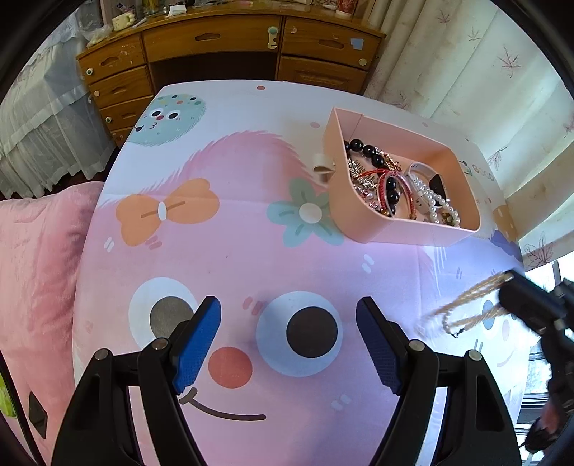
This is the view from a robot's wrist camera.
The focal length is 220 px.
The camera is separated from the spot at (408,191) by 0.205 m.
Straight-line distance, the spot at (372,288) to the spot at (193,263): 0.152 m.
The camera depth at the spot at (349,74) is 0.609 m.
The spot at (306,320) lies at roughly 0.164 m from the camera.
The actual distance between the spot at (349,74) and the spot at (471,217) is close to 0.727 m.
